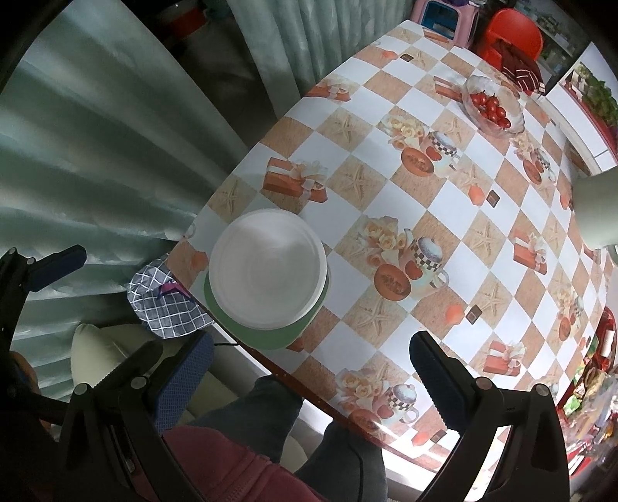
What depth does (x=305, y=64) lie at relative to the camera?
59.1cm

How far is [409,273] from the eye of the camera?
0.25 m

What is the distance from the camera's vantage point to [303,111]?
0.941 ft

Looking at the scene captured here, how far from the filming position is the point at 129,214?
0.48m

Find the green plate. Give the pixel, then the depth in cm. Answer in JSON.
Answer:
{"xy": [266, 336], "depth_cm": 24.3}

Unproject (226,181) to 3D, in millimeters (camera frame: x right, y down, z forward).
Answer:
(-109, -104, 293)

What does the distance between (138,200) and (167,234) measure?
214mm

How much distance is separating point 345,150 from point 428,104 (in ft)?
0.53

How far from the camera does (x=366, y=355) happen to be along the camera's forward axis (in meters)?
0.25

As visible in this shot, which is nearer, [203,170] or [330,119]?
[330,119]

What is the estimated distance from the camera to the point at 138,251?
592 mm

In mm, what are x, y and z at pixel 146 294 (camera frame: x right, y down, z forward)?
(-523, 114, 630)

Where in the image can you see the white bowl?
(268, 270)

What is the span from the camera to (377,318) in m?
0.25

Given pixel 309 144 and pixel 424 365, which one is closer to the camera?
pixel 424 365

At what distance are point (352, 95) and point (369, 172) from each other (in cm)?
13.2

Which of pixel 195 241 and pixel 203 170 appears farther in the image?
pixel 203 170

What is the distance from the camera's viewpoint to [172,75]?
0.30m

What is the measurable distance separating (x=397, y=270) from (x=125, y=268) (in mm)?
723
